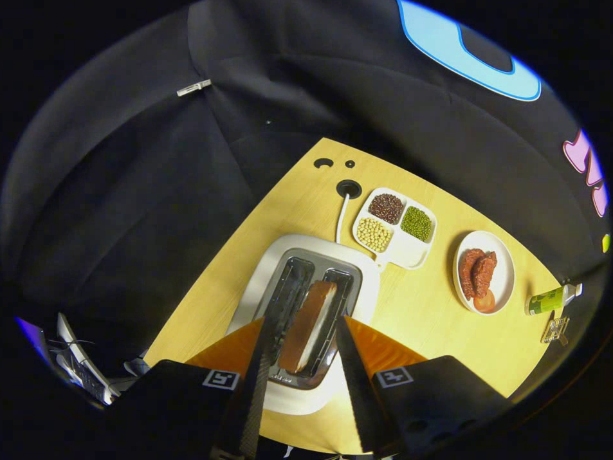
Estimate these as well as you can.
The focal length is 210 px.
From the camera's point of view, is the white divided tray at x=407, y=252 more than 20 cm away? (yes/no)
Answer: yes
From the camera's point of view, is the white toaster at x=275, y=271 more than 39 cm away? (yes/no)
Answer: no
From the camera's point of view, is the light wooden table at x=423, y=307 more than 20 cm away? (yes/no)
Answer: yes
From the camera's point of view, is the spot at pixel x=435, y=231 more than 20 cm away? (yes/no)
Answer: yes
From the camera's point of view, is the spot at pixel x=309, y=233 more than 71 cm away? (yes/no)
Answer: no
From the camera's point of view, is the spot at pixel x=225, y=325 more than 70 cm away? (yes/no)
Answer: no
